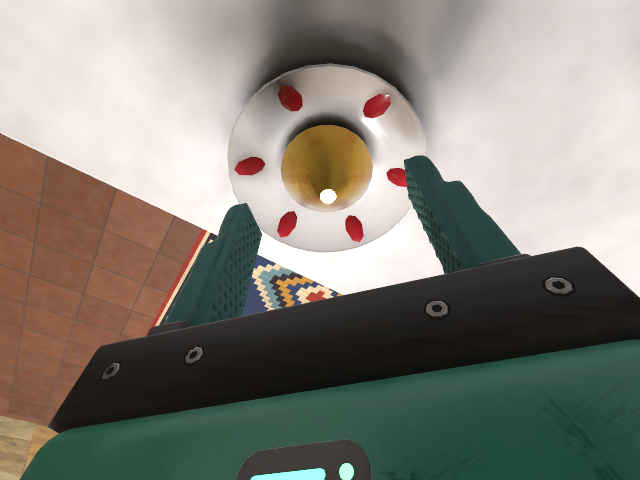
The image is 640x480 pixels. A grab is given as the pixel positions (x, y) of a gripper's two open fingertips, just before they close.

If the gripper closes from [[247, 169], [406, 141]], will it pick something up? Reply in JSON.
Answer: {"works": false, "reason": "blocked"}

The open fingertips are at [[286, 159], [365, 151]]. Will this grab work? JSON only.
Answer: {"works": false, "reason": "slips"}

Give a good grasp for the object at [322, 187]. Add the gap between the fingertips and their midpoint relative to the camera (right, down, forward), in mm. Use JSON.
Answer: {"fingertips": [[267, 148], [380, 190]], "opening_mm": 70, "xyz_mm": [4, -40, 179]}

